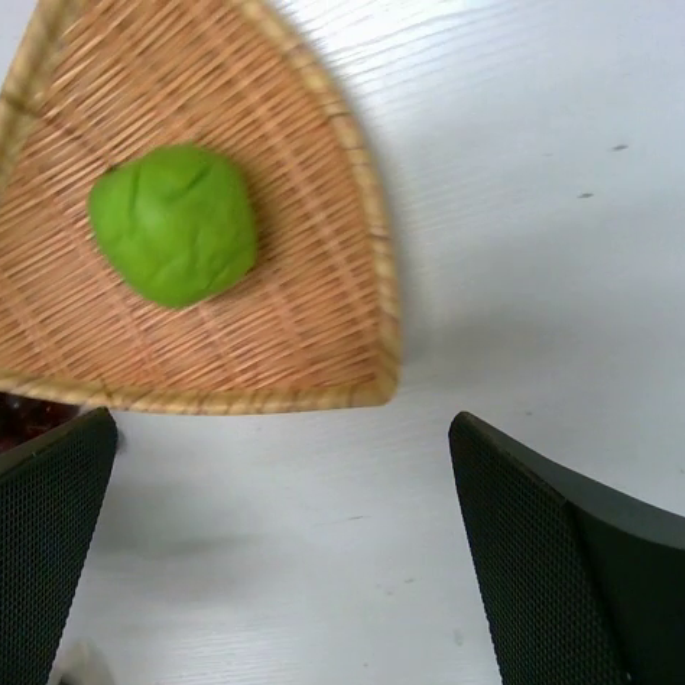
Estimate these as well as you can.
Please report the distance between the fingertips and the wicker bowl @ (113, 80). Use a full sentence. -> Measured from the fingertips, the wicker bowl is 0.191m away.
